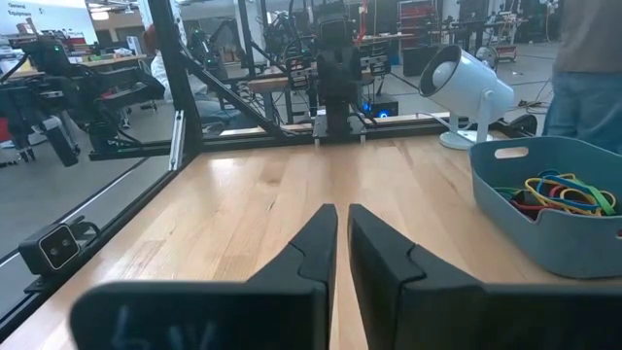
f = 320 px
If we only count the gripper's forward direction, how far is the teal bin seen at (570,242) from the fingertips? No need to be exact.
Approx. 15 centimeters.
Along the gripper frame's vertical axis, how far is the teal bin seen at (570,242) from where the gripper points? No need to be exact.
Move 10 centimeters down.
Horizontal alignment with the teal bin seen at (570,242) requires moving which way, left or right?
That's right.
